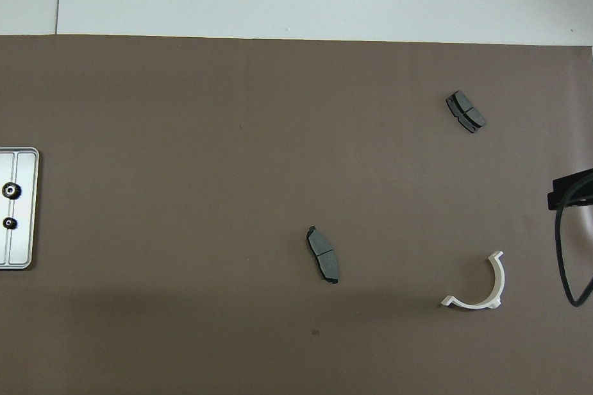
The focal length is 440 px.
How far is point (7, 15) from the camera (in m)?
0.94
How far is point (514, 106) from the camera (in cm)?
91.7
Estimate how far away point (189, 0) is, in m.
0.95
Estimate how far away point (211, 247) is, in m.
0.87
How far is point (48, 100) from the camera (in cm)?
90.2
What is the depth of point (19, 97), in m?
0.90
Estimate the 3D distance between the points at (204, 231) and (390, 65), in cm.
52.4
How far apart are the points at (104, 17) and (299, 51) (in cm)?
42.0
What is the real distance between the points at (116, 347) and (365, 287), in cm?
49.6
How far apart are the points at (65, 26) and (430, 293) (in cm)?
92.7
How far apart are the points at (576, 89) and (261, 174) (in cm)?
68.7
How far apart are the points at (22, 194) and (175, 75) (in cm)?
39.2
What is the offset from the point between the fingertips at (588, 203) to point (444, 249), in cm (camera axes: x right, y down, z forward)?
-1.5, 8.8, 34.1
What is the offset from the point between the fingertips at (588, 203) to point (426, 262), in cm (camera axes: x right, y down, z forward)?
-5.6, 11.2, 32.9
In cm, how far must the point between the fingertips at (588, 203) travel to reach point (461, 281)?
35.9
